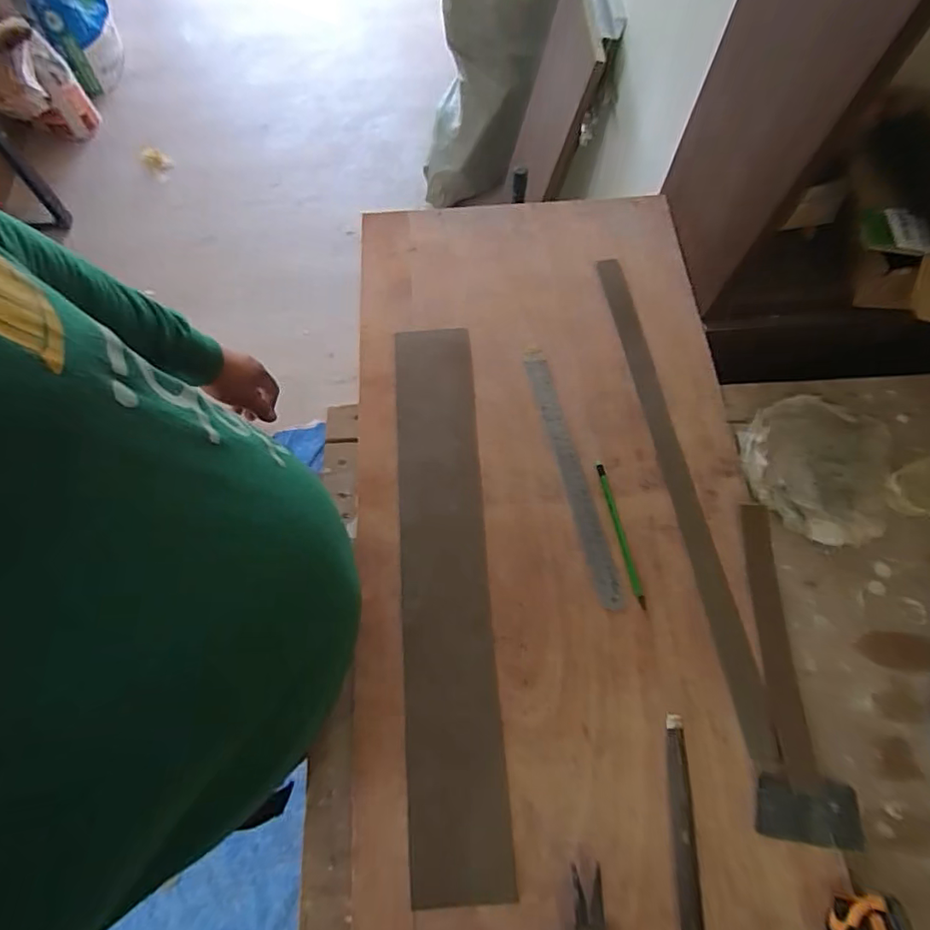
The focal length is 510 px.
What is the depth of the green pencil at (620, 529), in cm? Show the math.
Edges: (597, 463), (644, 610)
Physical span across the line of sight ~ 17.7 cm
Span in pixels = sqrt((644 - 597)**2 + (610 - 463)**2) = 154 px
Distance from the camera = focal length * physical span / span in pixels = 510 * 17.7 / 154 = 58.6 cm
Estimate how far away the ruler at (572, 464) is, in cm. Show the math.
Edges: (533, 351), (615, 609)
Physical span across the line of sight ~ 32.5 cm
Span in pixels = sqrt((615 - 533)**2 + (609 - 351)**2) = 271 px
Distance from the camera = focal length * physical span / span in pixels = 510 * 32.5 / 271 = 61.2 cm
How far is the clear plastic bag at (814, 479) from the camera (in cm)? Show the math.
Edges: (742, 470), (890, 470)
Physical span across the line of sight ~ 17.6 cm
Span in pixels = 890 - 742 = 148 px
Distance from the camera = focal length * physical span / span in pixels = 510 * 17.6 / 148 = 60.6 cm
